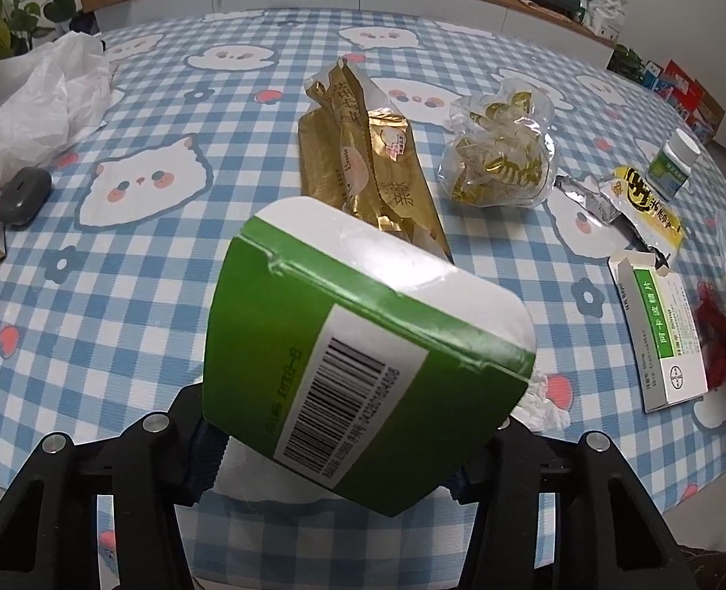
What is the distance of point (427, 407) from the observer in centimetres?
6.0

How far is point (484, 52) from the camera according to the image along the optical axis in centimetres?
37.3

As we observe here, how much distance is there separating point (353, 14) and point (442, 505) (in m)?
0.55

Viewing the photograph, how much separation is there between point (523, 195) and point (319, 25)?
1.216 ft

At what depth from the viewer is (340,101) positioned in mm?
147

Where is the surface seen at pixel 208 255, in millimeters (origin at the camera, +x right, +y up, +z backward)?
(-87, 22, -191)

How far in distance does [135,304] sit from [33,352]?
0.08 m

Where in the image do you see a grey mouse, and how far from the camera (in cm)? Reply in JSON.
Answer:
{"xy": [24, 188], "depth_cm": 17.4}

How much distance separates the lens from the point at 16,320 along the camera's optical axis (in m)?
0.15

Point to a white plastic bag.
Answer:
[27,108]

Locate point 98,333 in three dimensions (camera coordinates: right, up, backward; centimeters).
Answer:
(-14.3, -2.4, -16.0)

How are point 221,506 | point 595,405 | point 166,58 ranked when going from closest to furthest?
point 221,506 → point 595,405 → point 166,58

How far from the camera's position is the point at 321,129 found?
218 millimetres

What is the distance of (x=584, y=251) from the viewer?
0.739ft

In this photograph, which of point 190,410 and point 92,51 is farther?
point 92,51

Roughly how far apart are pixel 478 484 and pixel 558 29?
1655mm

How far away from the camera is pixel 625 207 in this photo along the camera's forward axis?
23.5 cm

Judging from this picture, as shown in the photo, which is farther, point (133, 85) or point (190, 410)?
point (133, 85)

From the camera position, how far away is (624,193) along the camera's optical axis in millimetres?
247
